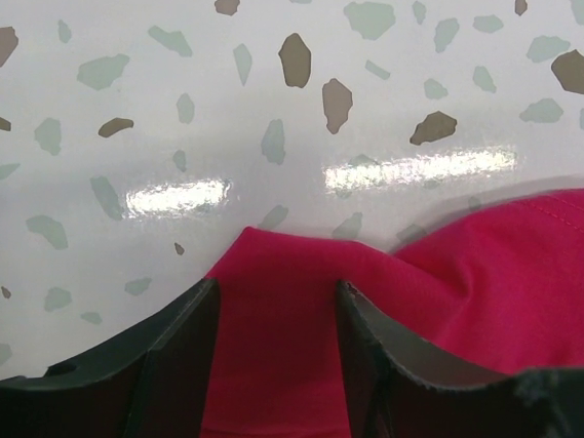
Question: Tell me the distance from the camera to point [475, 347]. Use cm. Return JSON.
Answer: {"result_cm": 14.4}

Question: How long would a straight line from point [168, 276] to point [88, 311] be? Use cm. Return JSON.
Answer: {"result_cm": 3.6}

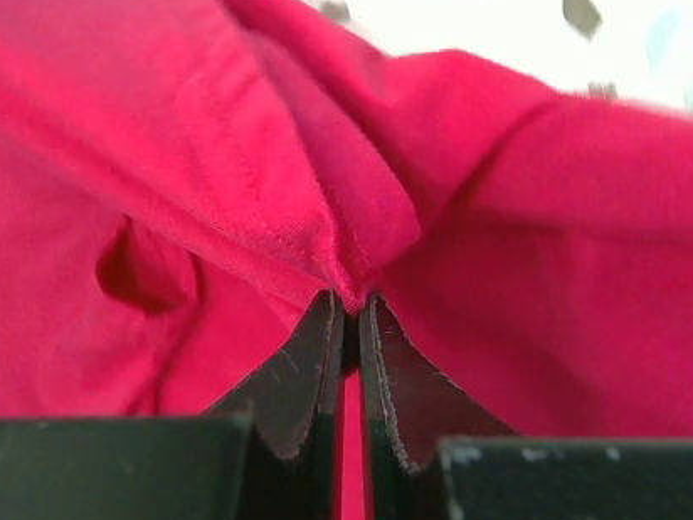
Question: Tell me the distance from the camera to point [529, 392]. Use cm. Return JSON.
Answer: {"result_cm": 16.3}

Question: How long would a straight line from point [608, 504] to point [502, 93] be? Use cm. Return JSON.
Answer: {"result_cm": 14.0}

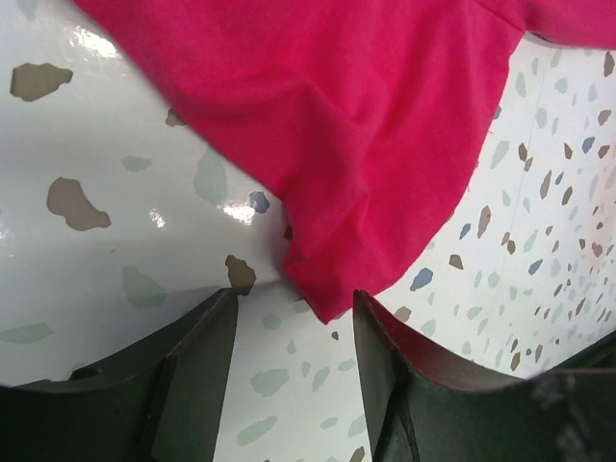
Question: Tell me the distance from the camera to point [243, 323]. Use cm. Return JSON.
Answer: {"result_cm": 15.9}

Question: How long would a straight line from point [24, 221] to point [468, 285] be? Use cm. Return JSON.
Answer: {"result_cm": 23.5}

